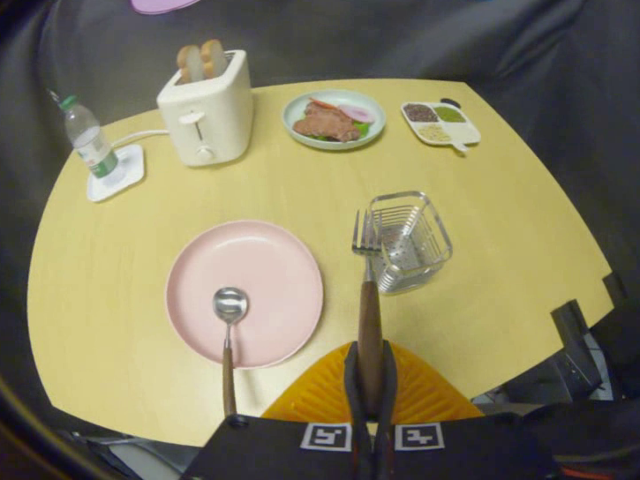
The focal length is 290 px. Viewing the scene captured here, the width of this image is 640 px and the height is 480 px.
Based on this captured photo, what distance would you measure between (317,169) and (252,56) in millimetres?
491

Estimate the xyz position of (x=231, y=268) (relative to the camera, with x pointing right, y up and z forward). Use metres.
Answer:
(-0.118, -0.043, 0.371)

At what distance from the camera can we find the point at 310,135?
1.605 ft

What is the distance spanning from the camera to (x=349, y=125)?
0.46 metres

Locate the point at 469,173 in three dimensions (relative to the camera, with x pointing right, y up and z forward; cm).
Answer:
(27.7, 14.6, 47.9)

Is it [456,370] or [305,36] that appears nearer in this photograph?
[456,370]

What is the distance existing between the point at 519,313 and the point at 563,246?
200 millimetres

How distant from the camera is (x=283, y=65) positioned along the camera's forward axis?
0.66m

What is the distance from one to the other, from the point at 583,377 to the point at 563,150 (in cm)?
92.5

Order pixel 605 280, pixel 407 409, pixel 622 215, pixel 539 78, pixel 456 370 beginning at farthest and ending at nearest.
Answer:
pixel 539 78
pixel 622 215
pixel 605 280
pixel 456 370
pixel 407 409

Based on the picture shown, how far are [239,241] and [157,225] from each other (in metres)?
0.16

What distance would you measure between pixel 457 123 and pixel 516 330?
0.51 m

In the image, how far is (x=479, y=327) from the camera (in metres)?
0.33

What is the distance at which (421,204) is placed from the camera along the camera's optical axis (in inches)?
12.81

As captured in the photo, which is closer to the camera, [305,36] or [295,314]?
[295,314]

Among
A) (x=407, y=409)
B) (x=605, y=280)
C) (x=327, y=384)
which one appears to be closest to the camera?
(x=407, y=409)

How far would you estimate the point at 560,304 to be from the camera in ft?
1.10

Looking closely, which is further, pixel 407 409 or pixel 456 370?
pixel 456 370

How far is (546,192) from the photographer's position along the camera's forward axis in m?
0.46

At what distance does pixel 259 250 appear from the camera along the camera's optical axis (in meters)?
0.38

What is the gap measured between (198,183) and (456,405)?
19.15 inches

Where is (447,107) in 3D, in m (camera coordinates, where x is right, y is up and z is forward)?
(0.289, 0.367, 0.573)

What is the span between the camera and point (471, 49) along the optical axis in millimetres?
598
